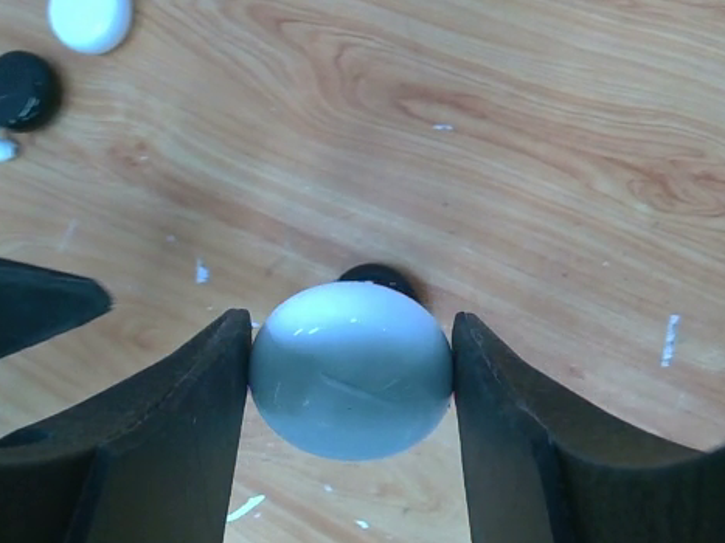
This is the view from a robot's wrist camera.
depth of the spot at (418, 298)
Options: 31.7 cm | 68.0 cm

31.7 cm

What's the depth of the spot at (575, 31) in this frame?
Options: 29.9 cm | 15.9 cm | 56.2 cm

29.9 cm

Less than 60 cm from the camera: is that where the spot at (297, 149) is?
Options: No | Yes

Yes

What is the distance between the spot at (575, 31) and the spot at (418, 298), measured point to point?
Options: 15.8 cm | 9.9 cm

15.8 cm

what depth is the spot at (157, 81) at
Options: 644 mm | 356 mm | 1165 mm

356 mm

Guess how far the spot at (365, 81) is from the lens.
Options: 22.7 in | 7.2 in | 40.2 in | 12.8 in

12.8 in

